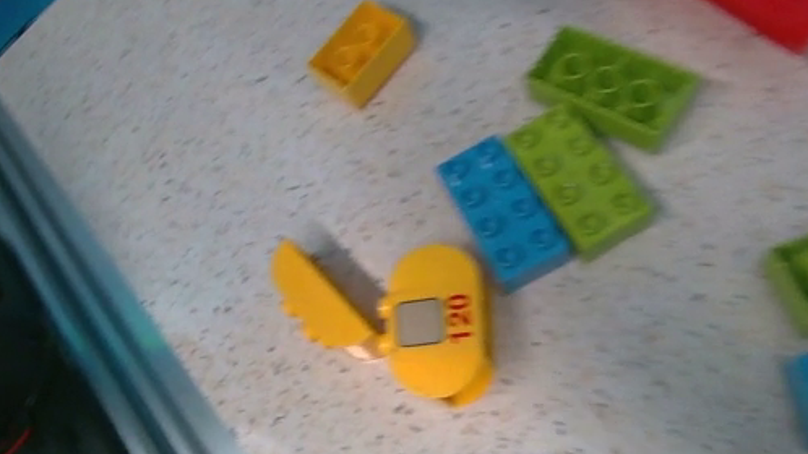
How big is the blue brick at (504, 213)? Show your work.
Real size: about 6.4 cm
Edges: (469, 150), (539, 276)
Size in the image = sqrt((539 - 469)^2 + (276 - 150)^2) = 144 px
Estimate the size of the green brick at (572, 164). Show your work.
Real size: about 6.3 cm
Edges: (541, 116), (622, 239)
Size in the image = sqrt((622 - 541)^2 + (239 - 116)^2) = 147 px
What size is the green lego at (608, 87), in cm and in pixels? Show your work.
Real size: about 6.5 cm
Edges: (538, 61), (681, 115)
Size in the image = sqrt((681 - 538)^2 + (115 - 61)^2) = 153 px
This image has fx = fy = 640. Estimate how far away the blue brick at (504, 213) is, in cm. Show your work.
Distance = focal length * real size / size in the image = 640 * 6.4 / 144 = 28.4 cm
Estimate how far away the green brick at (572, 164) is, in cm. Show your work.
Distance = focal length * real size / size in the image = 640 * 6.3 / 147 = 27.4 cm
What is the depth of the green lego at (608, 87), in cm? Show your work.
Distance = focal length * real size / size in the image = 640 * 6.5 / 153 = 27.2 cm
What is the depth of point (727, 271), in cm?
25.0
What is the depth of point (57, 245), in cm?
38.4
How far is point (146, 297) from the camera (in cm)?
34.6
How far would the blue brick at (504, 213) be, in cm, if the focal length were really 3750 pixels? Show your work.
Distance = focal length * real size / size in the image = 3750 * 6.4 / 144 = 166.7 cm
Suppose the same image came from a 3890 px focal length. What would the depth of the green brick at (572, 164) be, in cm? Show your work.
Distance = focal length * real size / size in the image = 3890 * 6.3 / 147 = 166.7 cm
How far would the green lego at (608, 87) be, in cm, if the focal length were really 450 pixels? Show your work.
Distance = focal length * real size / size in the image = 450 * 6.5 / 153 = 19.1 cm
